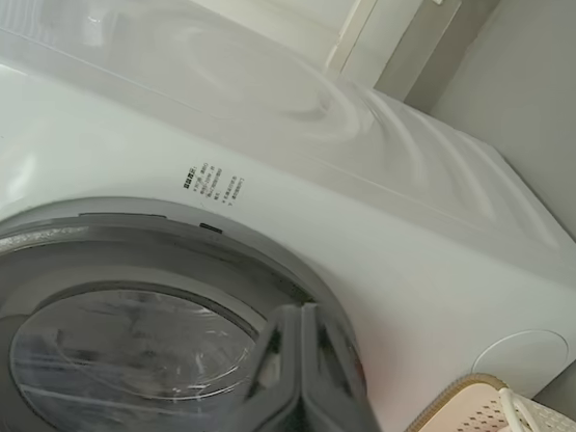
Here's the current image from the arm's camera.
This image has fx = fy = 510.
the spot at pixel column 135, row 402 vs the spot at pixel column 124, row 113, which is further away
the spot at pixel column 135, row 402
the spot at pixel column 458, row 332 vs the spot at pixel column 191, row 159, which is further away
the spot at pixel column 458, row 332
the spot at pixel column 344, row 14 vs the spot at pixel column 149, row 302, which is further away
the spot at pixel column 344, row 14
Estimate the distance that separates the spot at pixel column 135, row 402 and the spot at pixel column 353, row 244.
approx. 0.332 m
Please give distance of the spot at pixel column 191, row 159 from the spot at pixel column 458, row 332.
approx. 0.323 m
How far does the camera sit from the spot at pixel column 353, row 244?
approx. 0.463 m
